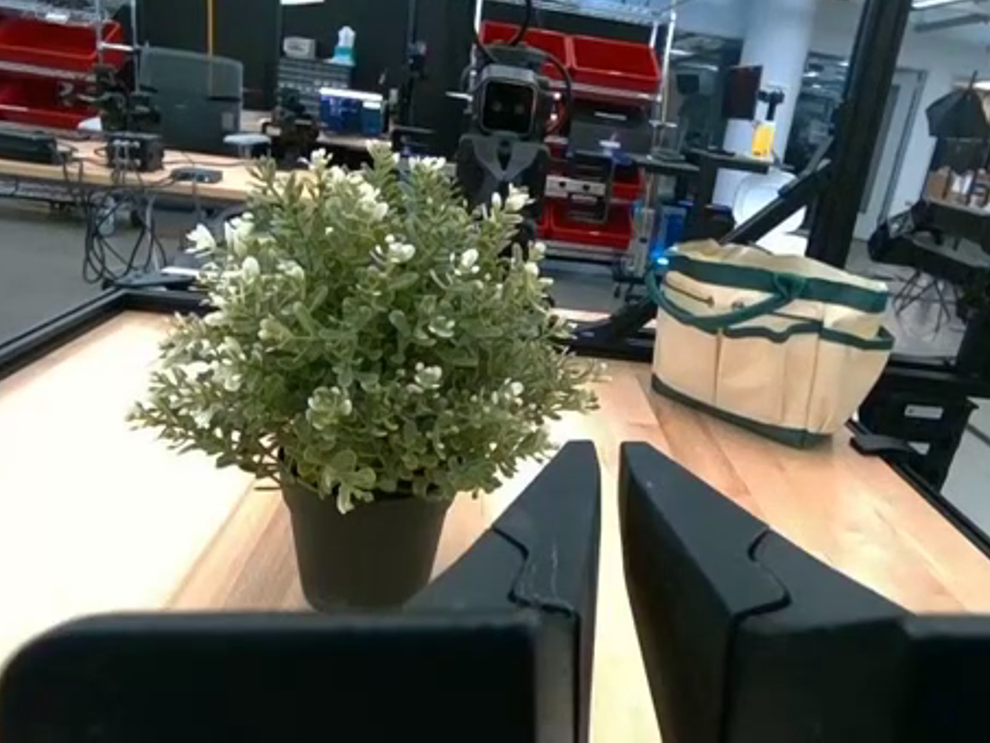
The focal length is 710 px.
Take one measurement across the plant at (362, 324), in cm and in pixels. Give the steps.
True size ≈ 17.0 cm
Edges: (207, 266), (585, 408)
Size in the image = √((585 − 207)² + (408 − 266)²) = 404 px
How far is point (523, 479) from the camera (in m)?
0.496
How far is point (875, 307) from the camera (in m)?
0.590
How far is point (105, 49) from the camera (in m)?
2.246
